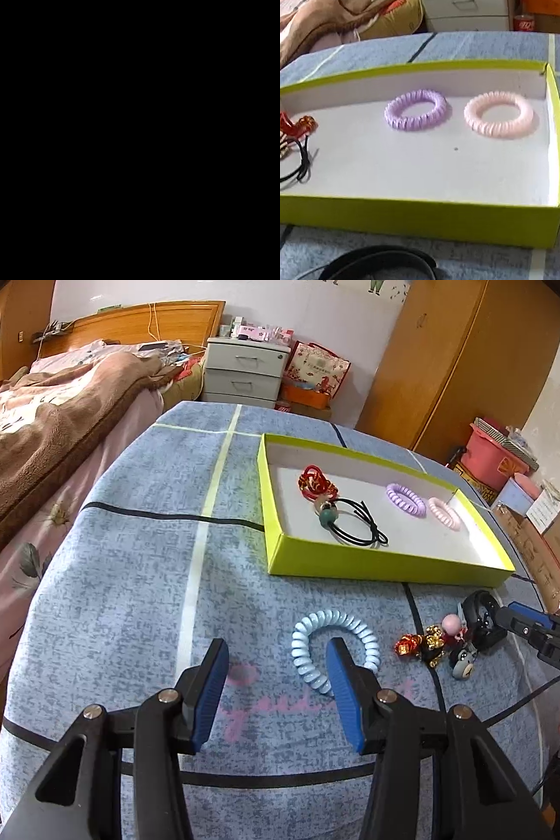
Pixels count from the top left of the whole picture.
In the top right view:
How far away from the viewer does pixel (375, 207) sit? Answer in millimeters. Number only. 142
Which of pixel (549, 95) or pixel (398, 107) is the shorter distance from the camera? pixel (549, 95)
Measure pixel (523, 92) to pixel (398, 107), straight line. Answer in millimeters. Number only. 103
Of pixel (552, 112) and pixel (321, 201), which is a longer way from the camera? pixel (552, 112)
I want to know how far pixel (411, 101) is from the camera. Answer in millimeters. Number only. 263
